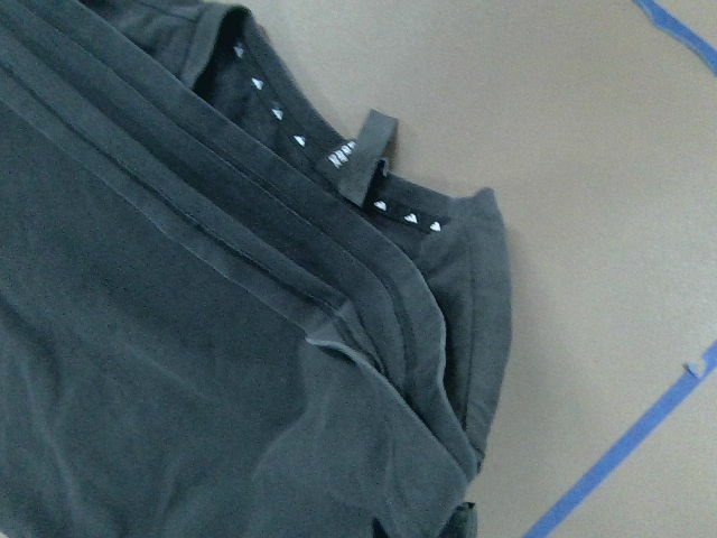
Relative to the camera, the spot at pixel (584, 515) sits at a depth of 30.3cm.
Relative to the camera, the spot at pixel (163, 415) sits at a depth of 31.9cm.
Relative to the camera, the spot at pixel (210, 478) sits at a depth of 31.5cm.
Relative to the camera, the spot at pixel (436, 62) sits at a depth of 28.4cm.
